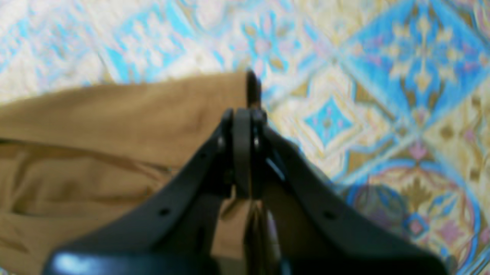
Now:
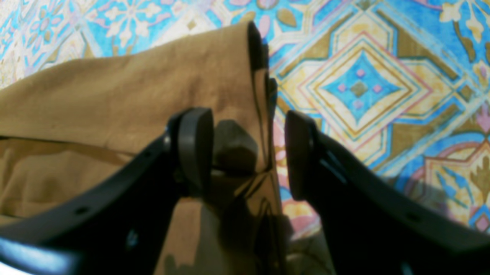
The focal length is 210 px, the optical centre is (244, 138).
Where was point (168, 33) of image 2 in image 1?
[179, 64]
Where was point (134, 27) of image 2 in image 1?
[149, 56]
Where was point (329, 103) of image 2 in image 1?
[305, 131]
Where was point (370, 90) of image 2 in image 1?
[335, 124]
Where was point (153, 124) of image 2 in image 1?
[168, 141]
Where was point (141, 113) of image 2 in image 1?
[160, 132]
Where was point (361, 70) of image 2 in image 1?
[329, 108]
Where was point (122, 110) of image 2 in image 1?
[143, 129]
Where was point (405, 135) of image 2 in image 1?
[357, 158]
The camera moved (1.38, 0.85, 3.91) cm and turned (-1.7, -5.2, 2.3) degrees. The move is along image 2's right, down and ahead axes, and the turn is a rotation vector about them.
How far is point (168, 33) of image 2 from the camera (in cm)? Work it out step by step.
Same point in image 1: (179, 64)
Lens distortion: small
With the camera's turn undone = (179, 64) rotated by (1.7, 5.2, -2.3) degrees = (196, 61)
Shift in x = 196 - 168 = 28 px
Pixels from centre = 196 - 244 = -48 px
Depth = (focal length * move right - pixels from centre * move ahead) / shift = (210 * 1.38 - (-48) * 3.91) / 28 = (289.8 - (-187.68)) / 28 = 477.48 / 28 = 17.1 cm
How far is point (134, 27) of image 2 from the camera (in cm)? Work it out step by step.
Same point in image 1: (149, 56)
Lens distortion: small
With the camera's turn undone = (149, 56) rotated by (1.7, 5.2, -2.3) degrees = (167, 55)
Shift in x = 167 - 134 = 33 px
Pixels from centre = 167 - 244 = -77 px
Depth = (focal length * move right - pixels from centre * move ahead) / shift = (210 * 1.38 - (-77) * 3.91) / 33 = (289.8 - (-301.07)) / 33 = 590.87 / 33 = 17.9 cm
